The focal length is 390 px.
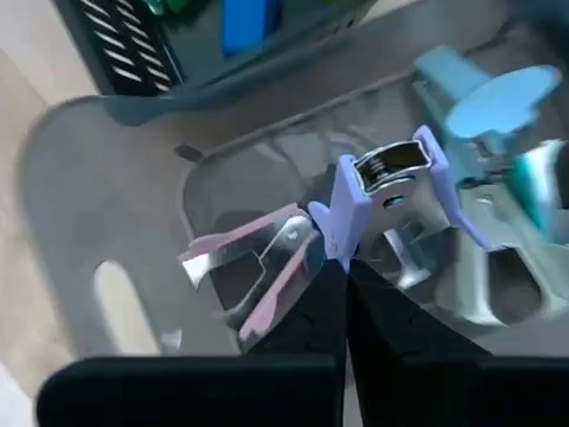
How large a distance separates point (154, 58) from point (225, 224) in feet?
0.242

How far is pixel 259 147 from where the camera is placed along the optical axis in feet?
0.571

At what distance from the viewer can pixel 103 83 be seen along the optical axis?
0.403 ft

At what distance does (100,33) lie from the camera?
133 millimetres

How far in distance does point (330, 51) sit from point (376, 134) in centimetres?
5.1

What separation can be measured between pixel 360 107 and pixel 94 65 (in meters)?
0.103

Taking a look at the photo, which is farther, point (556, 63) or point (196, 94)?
point (556, 63)

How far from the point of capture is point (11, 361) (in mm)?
191

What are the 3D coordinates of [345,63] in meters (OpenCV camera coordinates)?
(0.022, -0.055, 0.139)

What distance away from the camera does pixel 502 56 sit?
0.518ft

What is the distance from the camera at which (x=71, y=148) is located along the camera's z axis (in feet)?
0.342

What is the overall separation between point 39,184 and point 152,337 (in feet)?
0.342

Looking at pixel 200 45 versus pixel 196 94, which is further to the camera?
pixel 200 45

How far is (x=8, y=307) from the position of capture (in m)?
0.190

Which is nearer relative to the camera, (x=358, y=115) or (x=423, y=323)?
(x=423, y=323)

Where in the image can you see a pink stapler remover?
(255, 267)

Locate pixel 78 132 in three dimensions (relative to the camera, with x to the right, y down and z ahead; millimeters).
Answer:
(-53, -21, 104)

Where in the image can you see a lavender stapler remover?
[377,196]

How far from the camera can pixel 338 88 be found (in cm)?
15.5
